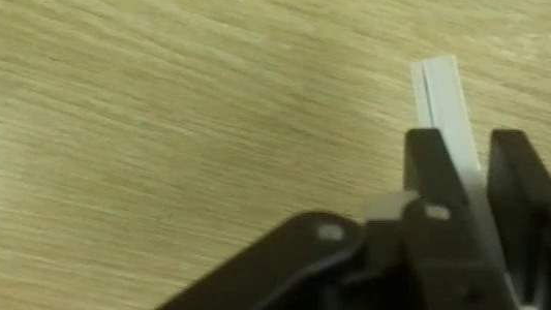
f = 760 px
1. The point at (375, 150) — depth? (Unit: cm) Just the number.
28.2
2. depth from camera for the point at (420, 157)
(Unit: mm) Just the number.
155
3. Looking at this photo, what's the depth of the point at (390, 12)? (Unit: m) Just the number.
0.259
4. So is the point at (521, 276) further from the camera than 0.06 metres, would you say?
Yep
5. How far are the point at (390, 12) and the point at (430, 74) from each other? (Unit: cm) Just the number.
5.1
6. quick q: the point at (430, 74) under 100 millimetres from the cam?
Nope
